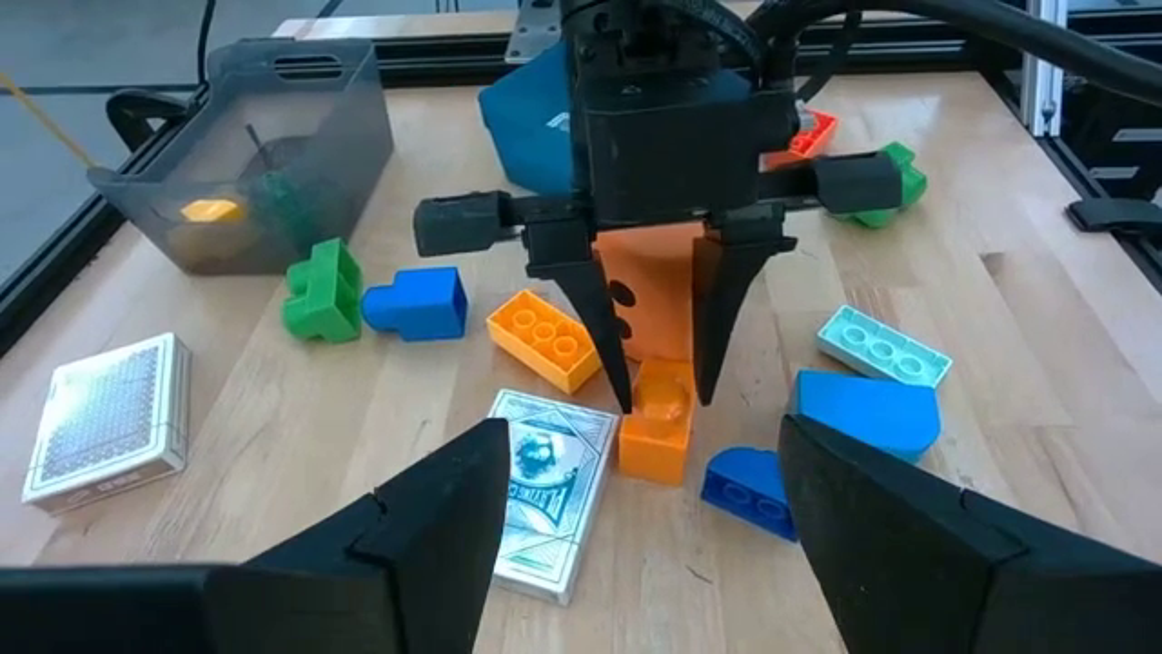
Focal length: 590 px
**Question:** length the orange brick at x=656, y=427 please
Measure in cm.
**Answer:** about 6.1 cm

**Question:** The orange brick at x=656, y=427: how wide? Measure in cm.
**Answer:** about 3.0 cm

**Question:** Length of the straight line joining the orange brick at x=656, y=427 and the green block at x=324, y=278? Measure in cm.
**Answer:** about 22.4 cm

